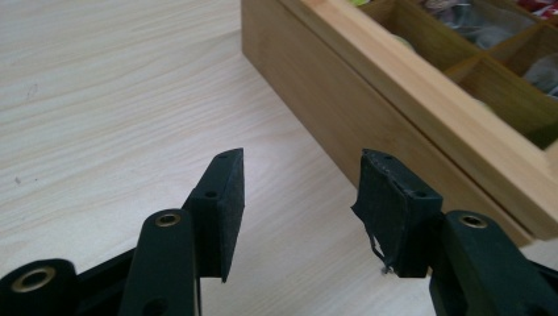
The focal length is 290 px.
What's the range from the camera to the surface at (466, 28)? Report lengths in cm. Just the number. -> 18.6
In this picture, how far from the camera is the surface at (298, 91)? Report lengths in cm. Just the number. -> 20.7
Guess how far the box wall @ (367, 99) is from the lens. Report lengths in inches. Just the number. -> 5.9
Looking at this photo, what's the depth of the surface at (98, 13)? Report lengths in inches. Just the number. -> 10.9
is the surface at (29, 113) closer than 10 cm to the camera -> no
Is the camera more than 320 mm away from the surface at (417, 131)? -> no
